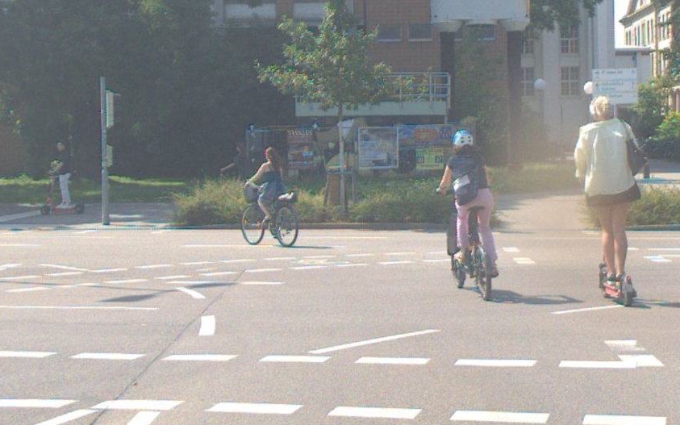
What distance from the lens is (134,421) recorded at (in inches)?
279

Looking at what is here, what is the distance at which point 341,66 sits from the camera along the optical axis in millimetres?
29635

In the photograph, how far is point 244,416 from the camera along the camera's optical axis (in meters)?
7.11

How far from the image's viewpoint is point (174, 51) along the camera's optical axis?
4547 centimetres

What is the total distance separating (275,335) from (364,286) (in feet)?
13.3

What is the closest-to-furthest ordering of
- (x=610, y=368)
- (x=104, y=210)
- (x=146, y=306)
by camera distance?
(x=610, y=368) → (x=146, y=306) → (x=104, y=210)

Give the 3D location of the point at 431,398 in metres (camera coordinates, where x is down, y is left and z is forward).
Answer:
(1.02, -0.53, 7.50)

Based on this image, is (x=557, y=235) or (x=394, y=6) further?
(x=394, y=6)

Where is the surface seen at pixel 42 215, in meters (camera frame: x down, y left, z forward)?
(0.06, 7.88, 35.15)

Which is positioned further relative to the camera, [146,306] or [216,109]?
[216,109]

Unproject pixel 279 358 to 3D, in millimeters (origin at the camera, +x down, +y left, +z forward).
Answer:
(959, 414, 9083)

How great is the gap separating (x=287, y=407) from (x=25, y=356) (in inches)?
114

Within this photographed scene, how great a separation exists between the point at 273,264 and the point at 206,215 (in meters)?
13.5

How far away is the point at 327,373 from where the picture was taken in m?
8.43

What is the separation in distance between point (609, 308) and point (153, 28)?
31762 millimetres

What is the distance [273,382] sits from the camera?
26.7 ft

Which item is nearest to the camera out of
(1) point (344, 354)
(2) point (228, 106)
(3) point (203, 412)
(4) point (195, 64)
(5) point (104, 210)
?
(3) point (203, 412)

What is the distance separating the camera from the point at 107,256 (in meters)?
20.5

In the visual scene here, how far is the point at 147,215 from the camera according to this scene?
111ft

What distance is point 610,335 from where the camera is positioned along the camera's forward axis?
9.84 metres

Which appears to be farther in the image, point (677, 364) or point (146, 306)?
point (146, 306)

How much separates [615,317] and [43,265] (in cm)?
1039

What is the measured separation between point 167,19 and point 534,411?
3560 centimetres
